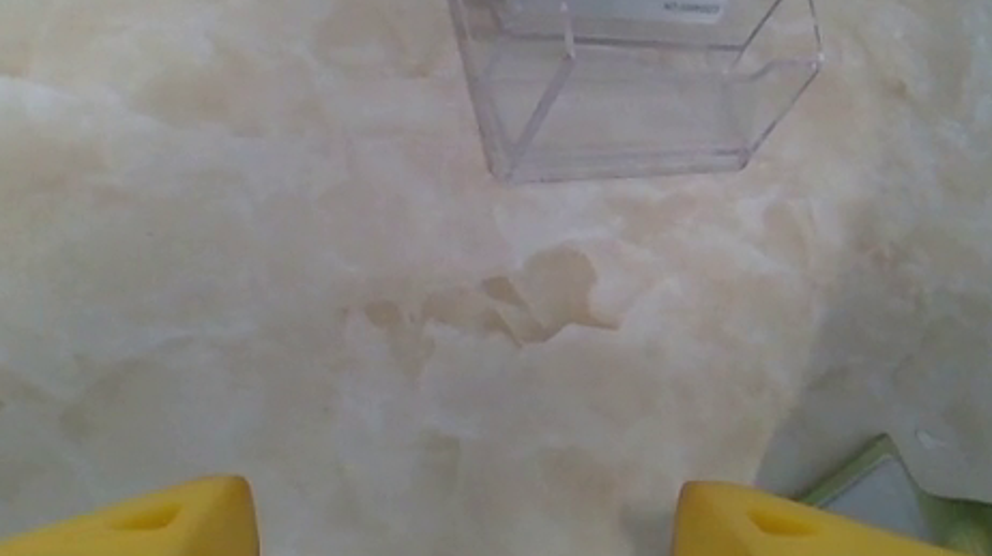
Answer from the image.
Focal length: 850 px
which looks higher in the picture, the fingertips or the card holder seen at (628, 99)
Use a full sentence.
The card holder seen at (628, 99) is higher in the picture.
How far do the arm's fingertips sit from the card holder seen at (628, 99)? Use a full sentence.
Measured at the fingertips, my distance to the card holder seen at (628, 99) is 215 mm.
